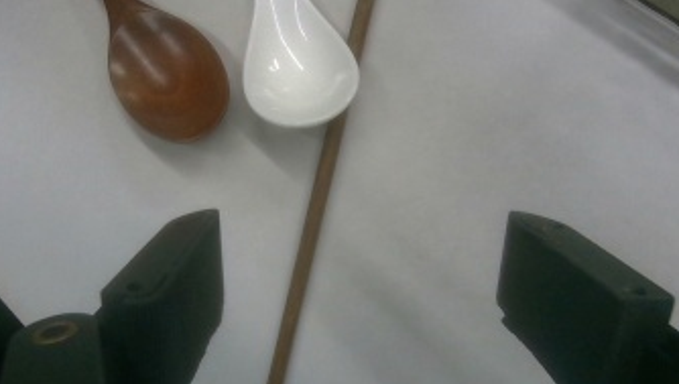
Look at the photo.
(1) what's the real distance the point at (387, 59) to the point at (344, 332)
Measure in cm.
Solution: approx. 10.9 centimetres
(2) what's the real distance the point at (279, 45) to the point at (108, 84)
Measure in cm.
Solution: approx. 7.5 centimetres
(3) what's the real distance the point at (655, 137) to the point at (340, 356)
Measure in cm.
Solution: approx. 14.6 centimetres
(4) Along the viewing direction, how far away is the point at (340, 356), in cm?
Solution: approx. 15.4 centimetres
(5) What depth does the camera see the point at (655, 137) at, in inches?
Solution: approx. 6.9 inches
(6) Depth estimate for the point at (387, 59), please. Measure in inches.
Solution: approx. 7.2 inches
